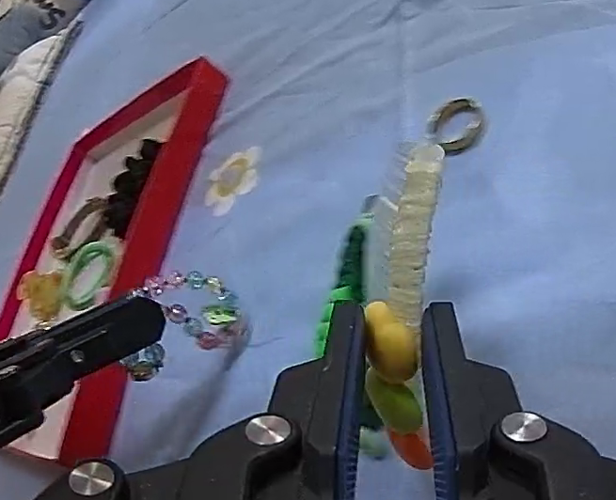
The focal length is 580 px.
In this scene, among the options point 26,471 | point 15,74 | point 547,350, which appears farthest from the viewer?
point 15,74

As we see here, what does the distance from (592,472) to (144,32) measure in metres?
0.656

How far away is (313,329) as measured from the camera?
227 millimetres

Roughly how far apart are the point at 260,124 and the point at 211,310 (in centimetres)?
15.0

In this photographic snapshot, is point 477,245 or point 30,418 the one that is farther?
point 477,245

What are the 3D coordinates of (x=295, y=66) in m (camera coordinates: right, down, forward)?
(-0.009, -0.111, 0.341)

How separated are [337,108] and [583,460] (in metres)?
0.243

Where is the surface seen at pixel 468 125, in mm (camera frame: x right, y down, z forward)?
(63, -49, 219)

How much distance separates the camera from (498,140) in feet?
0.673

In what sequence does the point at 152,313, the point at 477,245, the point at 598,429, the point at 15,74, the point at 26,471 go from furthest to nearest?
the point at 15,74, the point at 26,471, the point at 152,313, the point at 477,245, the point at 598,429

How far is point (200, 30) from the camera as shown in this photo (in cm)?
49.1

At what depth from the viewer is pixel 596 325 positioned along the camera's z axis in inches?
5.76

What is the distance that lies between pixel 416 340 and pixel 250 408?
4.83 inches

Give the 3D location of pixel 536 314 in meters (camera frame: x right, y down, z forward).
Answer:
(0.067, 0.020, 0.161)

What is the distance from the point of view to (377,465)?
0.173 m

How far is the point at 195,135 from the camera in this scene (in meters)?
0.372

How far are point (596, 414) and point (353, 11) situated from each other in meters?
0.273

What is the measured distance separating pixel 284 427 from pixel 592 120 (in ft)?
0.505

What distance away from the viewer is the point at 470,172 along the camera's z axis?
0.679ft

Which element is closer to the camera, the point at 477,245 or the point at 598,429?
the point at 598,429

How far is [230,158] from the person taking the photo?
0.341 meters

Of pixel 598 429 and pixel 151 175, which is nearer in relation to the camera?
pixel 598 429

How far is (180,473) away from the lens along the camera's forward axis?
3.07 inches
